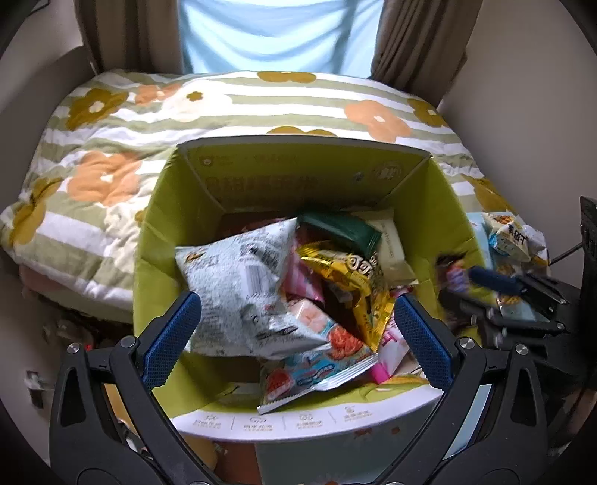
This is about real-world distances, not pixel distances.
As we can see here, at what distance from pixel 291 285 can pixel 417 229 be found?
0.617ft

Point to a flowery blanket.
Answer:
(97, 157)

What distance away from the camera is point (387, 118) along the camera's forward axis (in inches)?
33.12

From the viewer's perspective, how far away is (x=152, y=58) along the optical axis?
2.643 feet

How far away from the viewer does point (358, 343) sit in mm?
180

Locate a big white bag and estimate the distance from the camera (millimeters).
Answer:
(238, 287), 132 millimeters

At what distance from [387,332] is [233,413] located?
170mm

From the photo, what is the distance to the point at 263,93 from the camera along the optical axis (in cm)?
79.6

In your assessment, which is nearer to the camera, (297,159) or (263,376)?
(263,376)

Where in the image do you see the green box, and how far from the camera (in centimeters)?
(168, 208), 18.9 centimeters

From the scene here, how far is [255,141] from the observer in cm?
21.4

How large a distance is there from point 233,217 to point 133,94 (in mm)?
941

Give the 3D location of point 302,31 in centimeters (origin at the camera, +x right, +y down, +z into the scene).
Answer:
(2.0, -109.6, 93.9)

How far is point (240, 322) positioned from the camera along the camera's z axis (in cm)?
12.5

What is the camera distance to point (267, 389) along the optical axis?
145 mm

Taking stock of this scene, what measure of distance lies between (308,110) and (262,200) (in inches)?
24.86

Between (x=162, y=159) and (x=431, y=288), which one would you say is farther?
(x=162, y=159)

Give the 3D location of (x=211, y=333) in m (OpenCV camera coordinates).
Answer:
(-0.054, 0.065, 0.123)

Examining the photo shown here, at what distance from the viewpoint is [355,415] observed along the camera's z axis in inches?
4.74

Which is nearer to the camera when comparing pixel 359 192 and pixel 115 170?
pixel 359 192
